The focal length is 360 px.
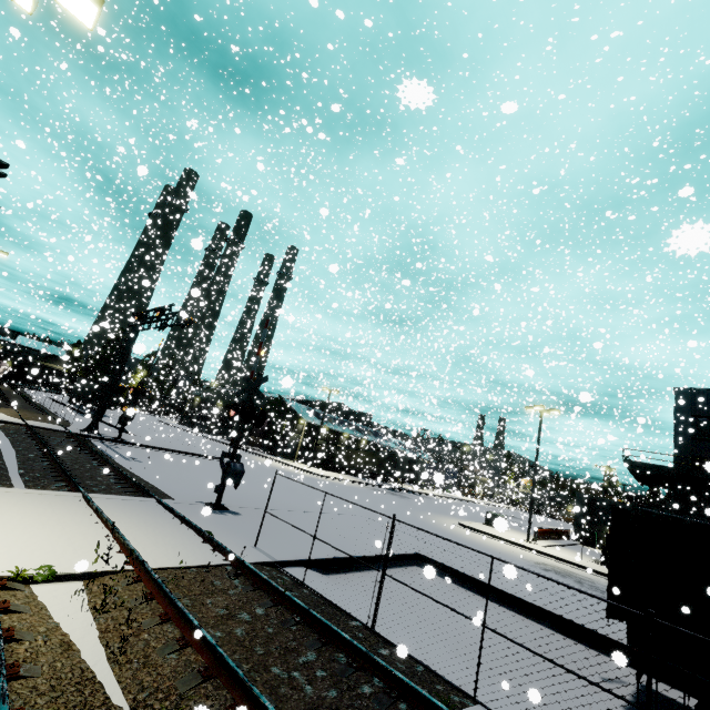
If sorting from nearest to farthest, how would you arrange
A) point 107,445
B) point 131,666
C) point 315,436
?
1. point 131,666
2. point 107,445
3. point 315,436

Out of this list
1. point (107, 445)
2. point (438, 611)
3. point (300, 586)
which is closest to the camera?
point (300, 586)

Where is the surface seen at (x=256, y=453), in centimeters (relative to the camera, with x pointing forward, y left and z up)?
(4550, 1258, -1258)

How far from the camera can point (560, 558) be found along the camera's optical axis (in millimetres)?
22312

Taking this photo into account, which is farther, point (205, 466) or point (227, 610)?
point (205, 466)

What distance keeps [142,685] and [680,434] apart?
126 feet

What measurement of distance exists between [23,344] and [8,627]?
10175cm

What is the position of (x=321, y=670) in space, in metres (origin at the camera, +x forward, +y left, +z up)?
(5.14, 0.49, -4.57)

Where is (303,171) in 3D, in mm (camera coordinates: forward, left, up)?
(14648, 2129, 7576)

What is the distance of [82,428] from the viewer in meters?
25.3

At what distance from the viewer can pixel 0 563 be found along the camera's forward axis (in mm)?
5762

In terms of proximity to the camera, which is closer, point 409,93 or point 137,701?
point 409,93

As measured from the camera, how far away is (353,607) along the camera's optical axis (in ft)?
25.8

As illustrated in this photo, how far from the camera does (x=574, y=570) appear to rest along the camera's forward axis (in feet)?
67.4

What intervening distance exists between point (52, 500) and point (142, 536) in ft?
9.89

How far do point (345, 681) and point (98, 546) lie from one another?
4.23m

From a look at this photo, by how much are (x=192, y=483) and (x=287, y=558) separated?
10269 millimetres

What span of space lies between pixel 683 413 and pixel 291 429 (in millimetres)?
43452

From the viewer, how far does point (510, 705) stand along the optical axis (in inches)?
225

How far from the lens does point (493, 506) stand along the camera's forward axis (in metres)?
70.1

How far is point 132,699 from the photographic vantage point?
3973 millimetres

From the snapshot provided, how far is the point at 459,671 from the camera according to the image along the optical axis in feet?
20.7
